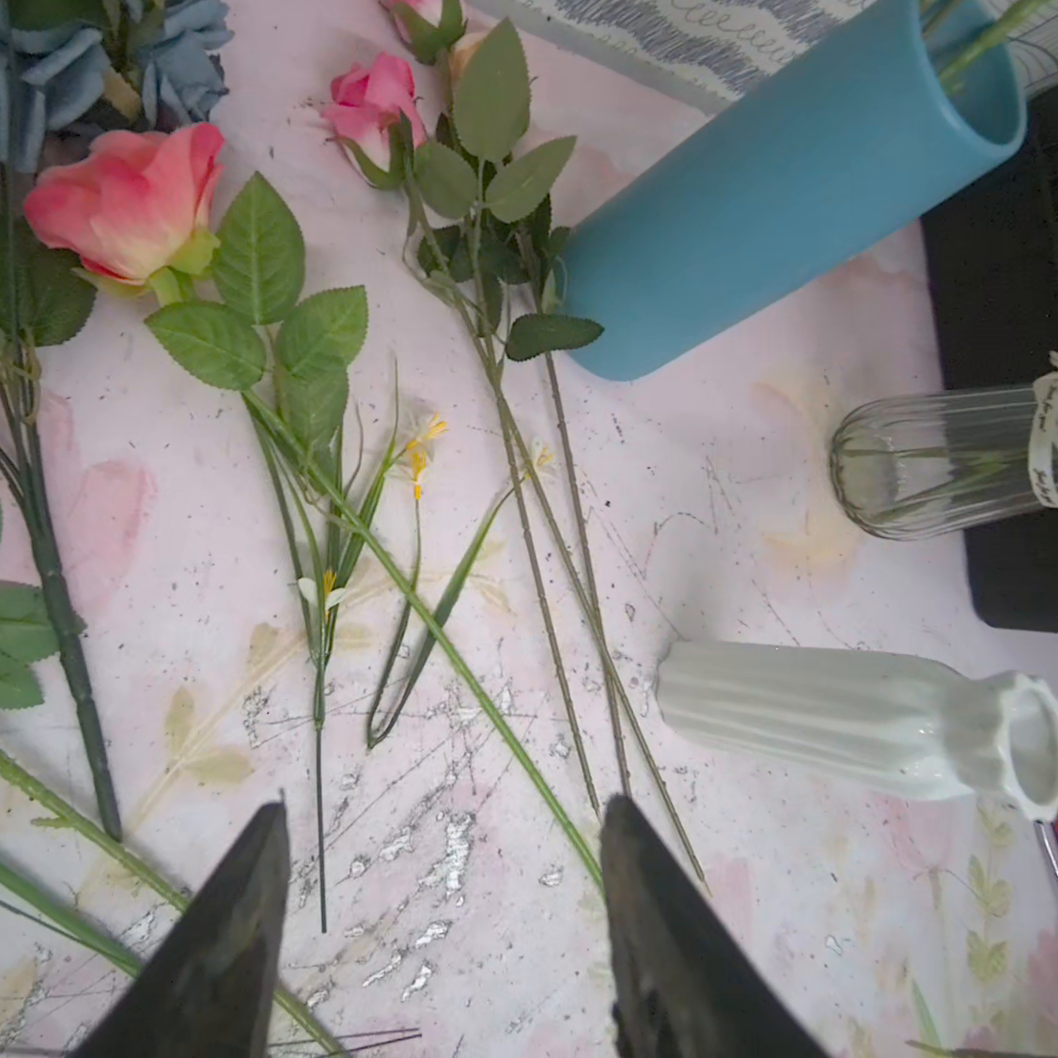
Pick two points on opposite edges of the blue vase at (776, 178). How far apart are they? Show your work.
Actual size ≈ 7.9 cm
Edges: (730, 108), (835, 265)
Size in pixels = sqrt((835 - 730)^2 + (265 - 108)^2) = 189 px
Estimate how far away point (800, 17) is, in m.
0.463
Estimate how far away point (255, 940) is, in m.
0.078
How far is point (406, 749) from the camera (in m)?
0.323
